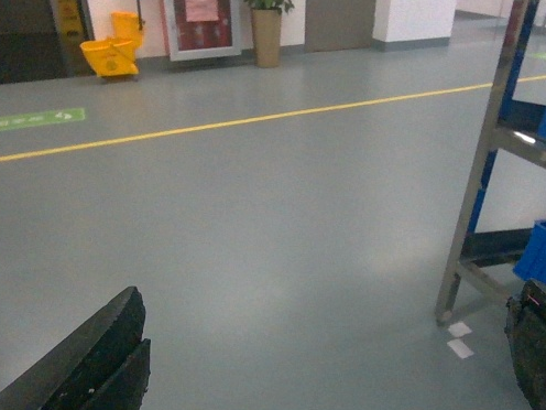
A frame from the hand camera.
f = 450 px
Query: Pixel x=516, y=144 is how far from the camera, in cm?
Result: Depth: 100.4 centimeters.
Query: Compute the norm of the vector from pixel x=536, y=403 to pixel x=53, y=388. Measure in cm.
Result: That's roughly 9.2 centimeters.
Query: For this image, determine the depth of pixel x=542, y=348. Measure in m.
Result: Looks like 0.088 meters.
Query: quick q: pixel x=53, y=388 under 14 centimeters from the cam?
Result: yes
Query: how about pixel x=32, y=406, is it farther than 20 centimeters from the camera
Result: no
